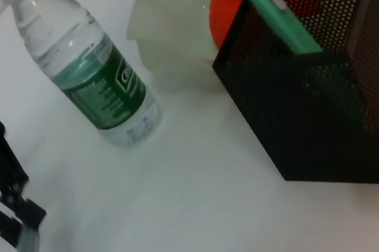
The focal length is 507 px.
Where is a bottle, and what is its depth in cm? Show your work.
Pixel: (102, 71)
Opposite edges: (45, 74), (102, 28)
Size in the image = √((102 − 45)² + (74 − 28)²) = 73 px
True size ≈ 5.8 cm
Depth = focal length × true size / size in the image = 507 × 5.8 / 73 = 40.3 cm
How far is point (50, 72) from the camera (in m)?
0.406
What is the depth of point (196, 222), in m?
0.365
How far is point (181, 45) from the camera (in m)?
0.478
